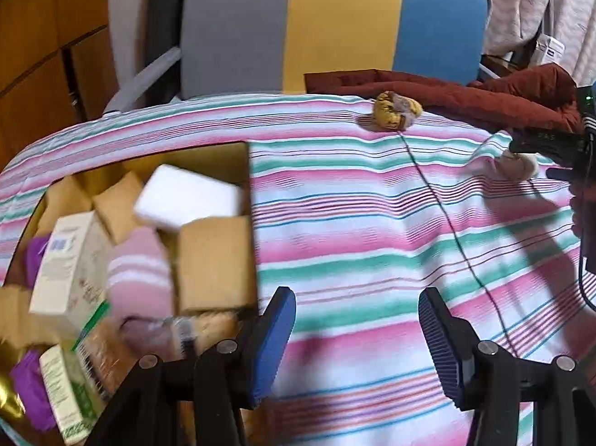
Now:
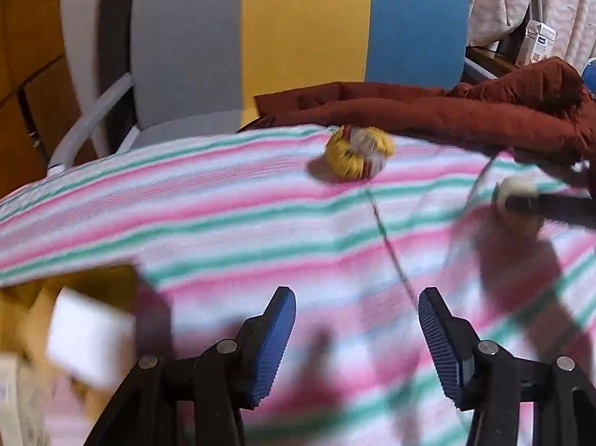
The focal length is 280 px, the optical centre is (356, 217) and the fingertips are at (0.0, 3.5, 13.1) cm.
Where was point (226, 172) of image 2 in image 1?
[293, 116]
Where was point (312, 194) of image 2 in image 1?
[361, 135]
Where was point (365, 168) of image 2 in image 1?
[401, 121]
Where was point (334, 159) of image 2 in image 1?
[379, 111]
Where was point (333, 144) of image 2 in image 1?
[380, 101]
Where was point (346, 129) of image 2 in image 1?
[389, 93]
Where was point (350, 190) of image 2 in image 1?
[389, 136]
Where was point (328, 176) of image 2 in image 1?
[372, 127]
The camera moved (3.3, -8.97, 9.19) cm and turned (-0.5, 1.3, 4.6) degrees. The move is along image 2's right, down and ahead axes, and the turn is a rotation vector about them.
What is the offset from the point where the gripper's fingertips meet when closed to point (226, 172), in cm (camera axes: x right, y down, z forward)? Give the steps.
Match in image 1: (293, 116)
Lens distortion: too large to triangulate
Depth by eye: about 27.3 cm
Right of the camera: about -13.9 cm
Down from the camera: about -4.8 cm
Offset = (right, down, depth) - fingertips = (-13.9, -4.8, 27.3) - (0.0, 3.5, 13.1) = (-13.9, -8.3, 14.2) cm
If I closed now, would that point be between the fingertips? no
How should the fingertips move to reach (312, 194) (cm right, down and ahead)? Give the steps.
Match in image 1: (361, 135)
Lens distortion: small
Corrected for the turn = (361, 135) rotated by (0.5, -1.3, -4.6) degrees = (348, 132)
Disparity in y = 132 - 194 = -62 px
Pixels from centre = 132 - 217 = -85 px
Depth = (focal length * move down - pixels from centre * move ahead) / disparity = (280 * (-8.97) - (-85) * 9.19) / (-62) = (-2511.6 - (-781.15)) / (-62) = -1730.45 / (-62) = 27.9 cm
Right of the camera = (x - centre x) * depth / focal length = (312 - 356) * 27.9 / 280 = -4.4 cm
Down from the camera = (y - centre y) * depth / focal length = (194 - 217) * 27.9 / 280 = -2.3 cm
Offset = (right, down, depth) - fingertips = (-4.4, -2.3, 27.9) - (0.0, 3.5, 13.1) = (-4.4, -5.8, 14.8) cm
If I closed now, would that point be between the fingertips? no
